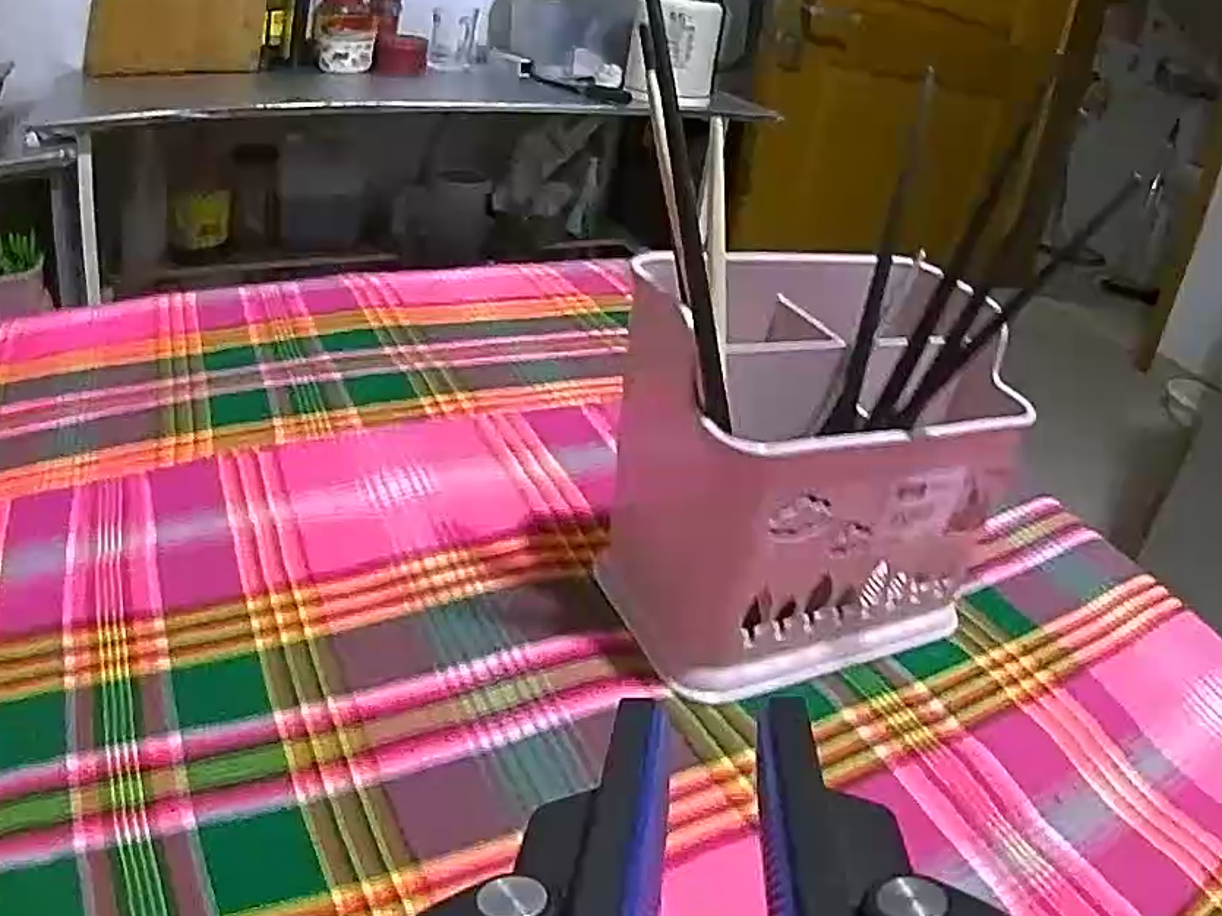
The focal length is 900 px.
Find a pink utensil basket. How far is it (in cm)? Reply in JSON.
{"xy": [769, 555], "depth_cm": 31.4}
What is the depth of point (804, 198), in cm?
170.5
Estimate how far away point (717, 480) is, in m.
0.294
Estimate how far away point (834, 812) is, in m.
0.095
